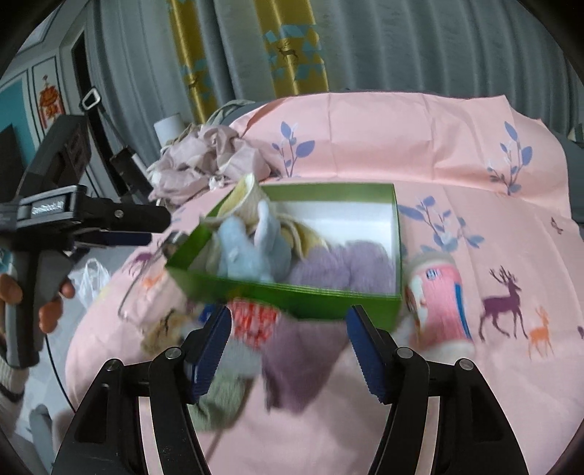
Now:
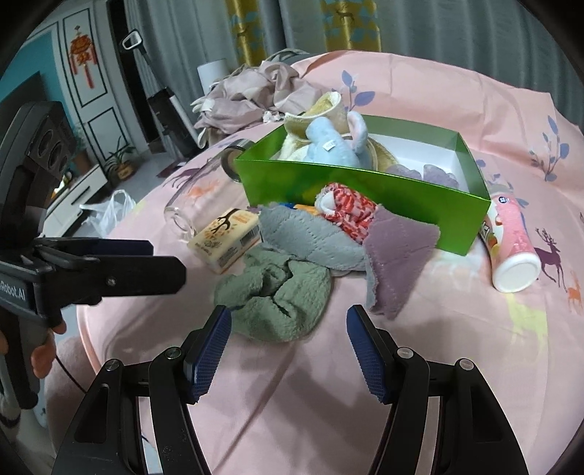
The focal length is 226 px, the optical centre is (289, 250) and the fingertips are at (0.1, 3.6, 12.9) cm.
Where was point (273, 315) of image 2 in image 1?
[195, 416]
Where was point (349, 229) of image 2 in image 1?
[249, 346]
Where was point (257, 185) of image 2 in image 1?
[187, 287]
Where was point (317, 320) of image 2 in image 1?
[235, 414]
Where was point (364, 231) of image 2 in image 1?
[262, 347]
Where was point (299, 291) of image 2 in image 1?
[218, 392]
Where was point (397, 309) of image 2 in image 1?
[301, 407]
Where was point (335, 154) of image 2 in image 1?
[240, 263]
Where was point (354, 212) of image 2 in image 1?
[252, 330]
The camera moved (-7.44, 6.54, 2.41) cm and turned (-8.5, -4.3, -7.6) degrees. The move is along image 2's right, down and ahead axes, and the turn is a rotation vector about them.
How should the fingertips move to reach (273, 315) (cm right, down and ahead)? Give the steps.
Same point in image 1: (195, 416)
Lens distortion: too large to triangulate
Estimated depth ~ 14.2 cm
Right of the camera = (x - centre x) * depth / focal length = (273 - 289) * 14.2 / 226 = -1.0 cm
Down from the camera = (y - centre y) * depth / focal length = (315 - 250) * 14.2 / 226 = 4.1 cm
Offset = (right, down, depth) - fingertips = (-1.0, 4.1, 14.2) - (0.1, 3.6, 12.9) = (-1.1, 0.5, 1.3) cm
Between the fingers? maybe
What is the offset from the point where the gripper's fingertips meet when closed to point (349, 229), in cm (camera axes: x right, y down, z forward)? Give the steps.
Same point in image 1: (249, 346)
Lens distortion: small
Without the rotation = (249, 346) rotated by (8.5, 4.3, 7.6) degrees = (258, 303)
Disparity in x = 258 - 349 = -91 px
Pixels from centre = 258 - 289 = -31 px
Depth = (focal length * move right - pixels from centre * move ahead) / disparity = (226 * (-7.44) - (-31) * 2.41) / (-91) = (-1681.44 - (-74.71)) / (-91) = -1606.73 / (-91) = 17.7 cm
Right of the camera ~ 4.9 cm
Down from the camera ~ -1.7 cm
Offset = (right, down, depth) - fingertips = (4.9, -1.7, 17.7) - (0.1, 3.6, 12.9) = (4.8, -5.3, 4.8) cm
Between the fingers? no
